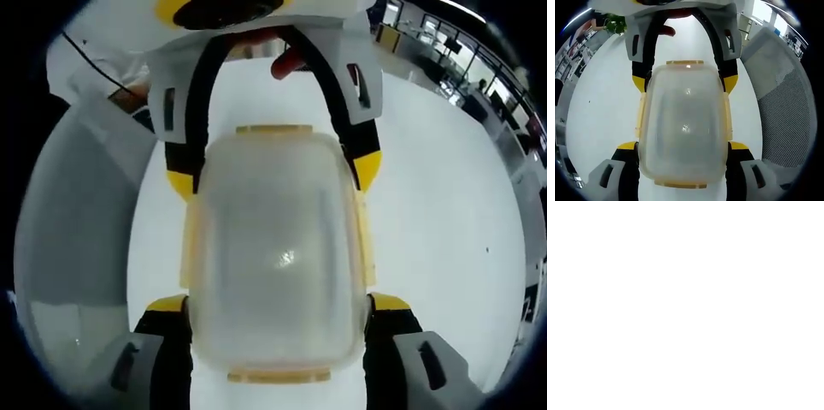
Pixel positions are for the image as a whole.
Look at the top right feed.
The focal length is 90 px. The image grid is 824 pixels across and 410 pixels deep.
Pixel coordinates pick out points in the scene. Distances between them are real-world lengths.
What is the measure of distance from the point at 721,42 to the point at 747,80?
203 mm

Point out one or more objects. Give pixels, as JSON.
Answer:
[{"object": "white table", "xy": [601, 109]}, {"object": "green plant", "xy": [618, 23]}, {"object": "clear plastic food container", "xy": [685, 121]}, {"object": "grey mesh chair", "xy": [784, 105]}]

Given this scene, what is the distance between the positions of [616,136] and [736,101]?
1.011 feet

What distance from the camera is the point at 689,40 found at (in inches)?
11.48

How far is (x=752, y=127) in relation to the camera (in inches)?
6.19

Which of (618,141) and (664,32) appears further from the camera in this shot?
(618,141)

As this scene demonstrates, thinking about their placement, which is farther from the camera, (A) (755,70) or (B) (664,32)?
(A) (755,70)

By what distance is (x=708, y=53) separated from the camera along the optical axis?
25.3 cm

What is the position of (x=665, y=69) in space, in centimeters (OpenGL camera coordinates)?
(-3.9, 5.9, -15.5)

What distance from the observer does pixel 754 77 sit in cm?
22.2

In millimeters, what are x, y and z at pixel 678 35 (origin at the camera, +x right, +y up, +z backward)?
(-35, 300, -318)

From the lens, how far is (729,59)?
0.269 feet

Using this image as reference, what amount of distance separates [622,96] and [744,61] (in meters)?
0.422

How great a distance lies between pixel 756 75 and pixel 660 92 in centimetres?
29.0

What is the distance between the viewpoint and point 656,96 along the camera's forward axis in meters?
0.141

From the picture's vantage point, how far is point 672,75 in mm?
149

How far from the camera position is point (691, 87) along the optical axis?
14.1 centimetres

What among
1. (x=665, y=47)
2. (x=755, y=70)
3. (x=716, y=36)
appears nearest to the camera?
(x=716, y=36)
